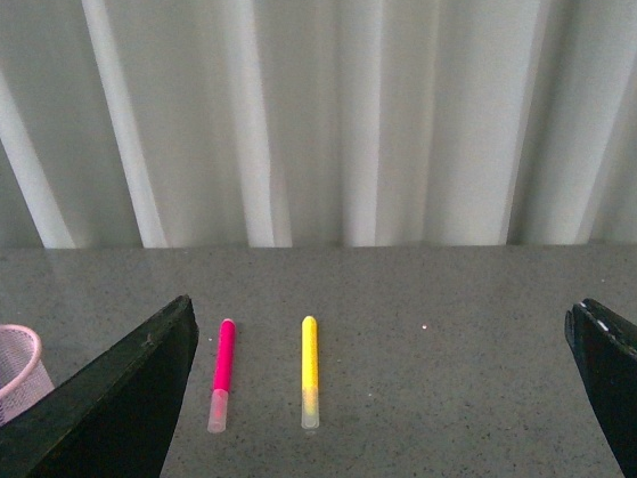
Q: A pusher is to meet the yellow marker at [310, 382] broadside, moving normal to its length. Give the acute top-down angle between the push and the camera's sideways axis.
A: 0°.
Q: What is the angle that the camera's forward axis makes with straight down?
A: 58°.
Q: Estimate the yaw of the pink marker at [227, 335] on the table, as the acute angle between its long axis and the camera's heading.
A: 3°.
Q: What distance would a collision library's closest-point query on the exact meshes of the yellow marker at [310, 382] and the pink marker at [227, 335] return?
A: 68 mm.
